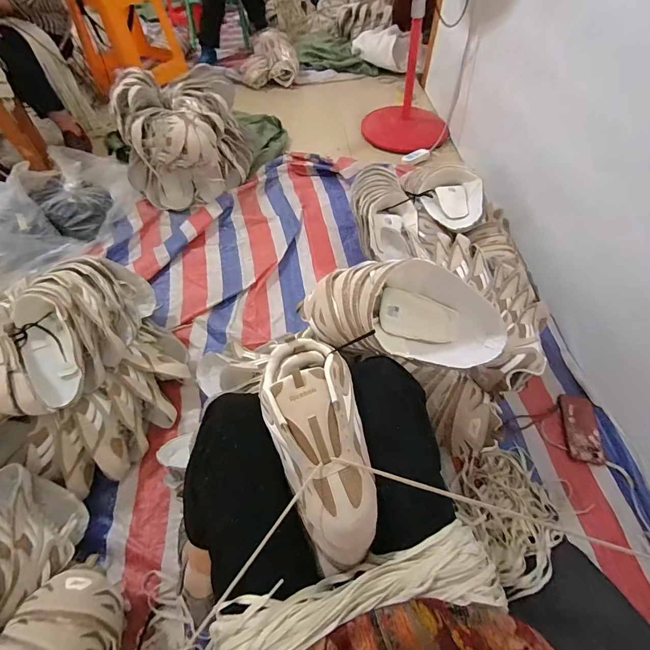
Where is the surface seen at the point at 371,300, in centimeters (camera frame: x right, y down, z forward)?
(6.6, -3.5, 50.9)

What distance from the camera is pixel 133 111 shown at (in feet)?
3.528

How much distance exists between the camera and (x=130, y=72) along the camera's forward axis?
1068 millimetres

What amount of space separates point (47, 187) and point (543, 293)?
68.08 inches

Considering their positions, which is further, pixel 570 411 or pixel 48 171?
pixel 48 171

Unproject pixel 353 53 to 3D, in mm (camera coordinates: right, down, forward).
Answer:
(148, -1425, 1857)

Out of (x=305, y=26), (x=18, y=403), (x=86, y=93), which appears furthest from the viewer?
(x=305, y=26)

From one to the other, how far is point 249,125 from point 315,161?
38.7 cm

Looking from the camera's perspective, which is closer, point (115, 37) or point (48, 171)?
point (48, 171)

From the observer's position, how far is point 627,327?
2.868 feet

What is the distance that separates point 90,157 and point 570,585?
1.917 meters

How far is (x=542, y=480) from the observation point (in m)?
0.779

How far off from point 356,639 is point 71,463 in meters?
0.647

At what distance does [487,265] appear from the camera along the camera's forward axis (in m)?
0.789

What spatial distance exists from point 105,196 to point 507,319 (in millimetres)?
1350

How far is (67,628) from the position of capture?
0.508 meters

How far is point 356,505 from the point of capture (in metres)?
0.407

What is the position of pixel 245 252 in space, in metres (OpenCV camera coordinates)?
(-0.263, -0.239, 1.174)

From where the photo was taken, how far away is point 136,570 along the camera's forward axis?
2.226 feet

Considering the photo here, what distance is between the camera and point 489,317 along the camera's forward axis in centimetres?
57.5

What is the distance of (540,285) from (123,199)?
1.474 metres

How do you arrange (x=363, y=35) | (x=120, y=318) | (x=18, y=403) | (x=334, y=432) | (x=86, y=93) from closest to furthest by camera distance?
(x=334, y=432), (x=18, y=403), (x=120, y=318), (x=86, y=93), (x=363, y=35)

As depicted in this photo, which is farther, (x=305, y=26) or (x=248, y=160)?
(x=305, y=26)
